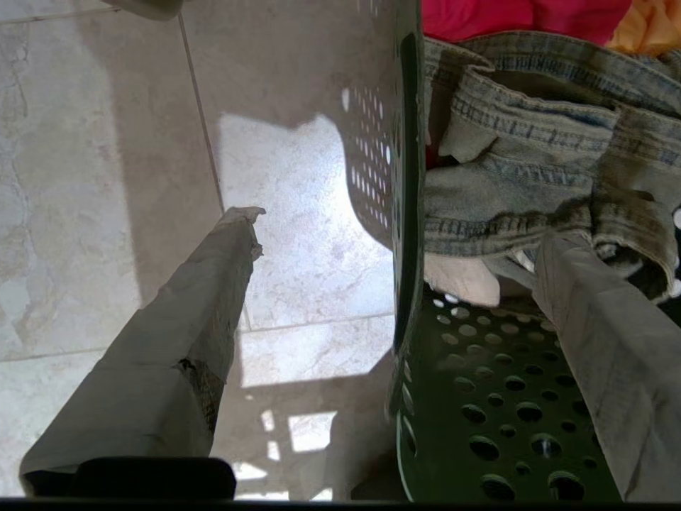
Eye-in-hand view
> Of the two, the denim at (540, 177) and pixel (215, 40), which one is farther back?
It's pixel (215, 40).
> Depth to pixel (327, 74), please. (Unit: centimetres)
46.9 cm or so.
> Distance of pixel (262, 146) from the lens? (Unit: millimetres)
Close to 491 mm.
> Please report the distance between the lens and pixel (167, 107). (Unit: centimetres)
Looks like 48.3 cm.
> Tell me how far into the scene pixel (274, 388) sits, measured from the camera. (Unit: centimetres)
Its depth is about 57.8 cm.
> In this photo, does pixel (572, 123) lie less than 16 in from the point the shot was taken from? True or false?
True.
